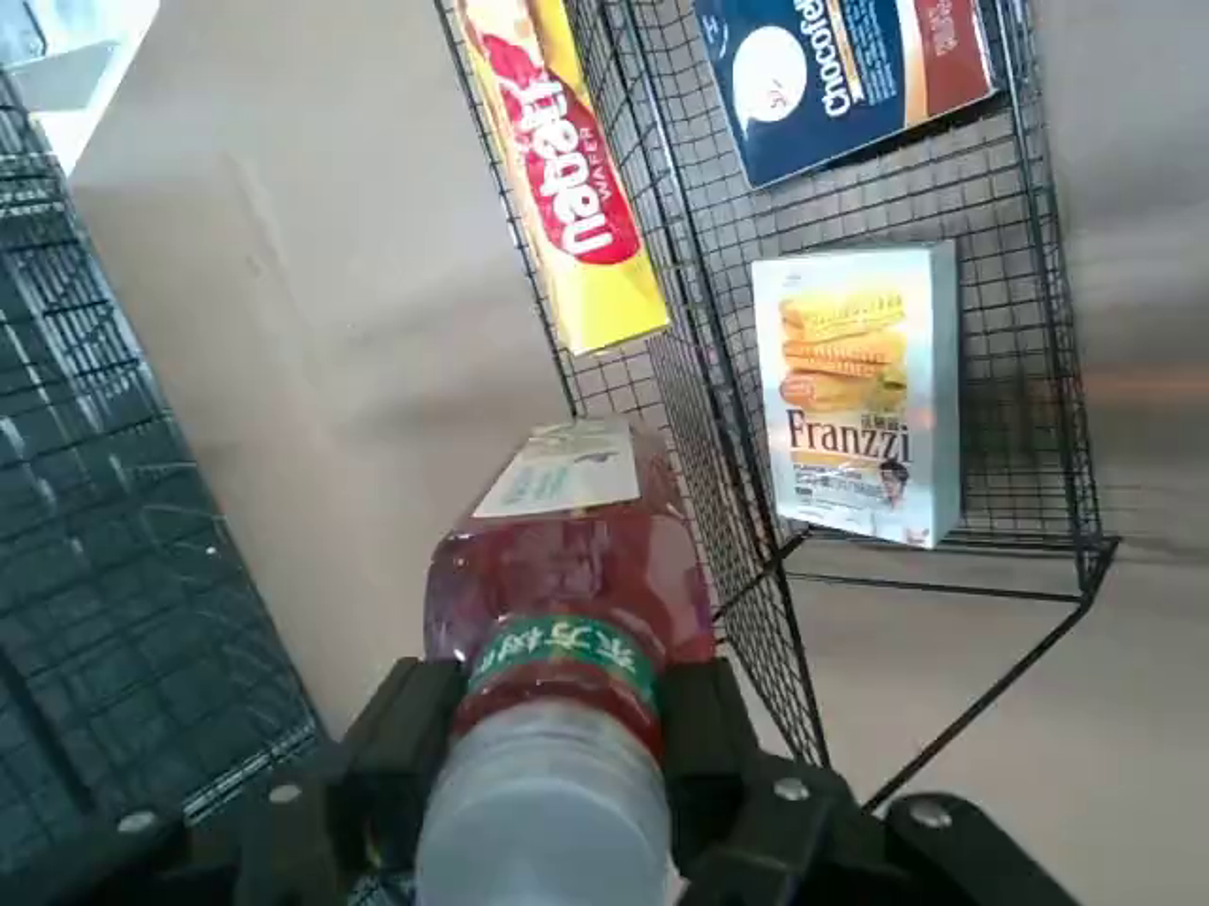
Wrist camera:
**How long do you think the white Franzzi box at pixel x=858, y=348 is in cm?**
Around 15.5 cm long.

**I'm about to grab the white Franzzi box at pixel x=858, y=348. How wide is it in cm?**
About 10.0 cm across.

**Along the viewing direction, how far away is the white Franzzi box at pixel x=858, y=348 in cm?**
I'd estimate 37.4 cm.

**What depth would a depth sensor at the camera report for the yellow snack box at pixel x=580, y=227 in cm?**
24.3 cm or so.

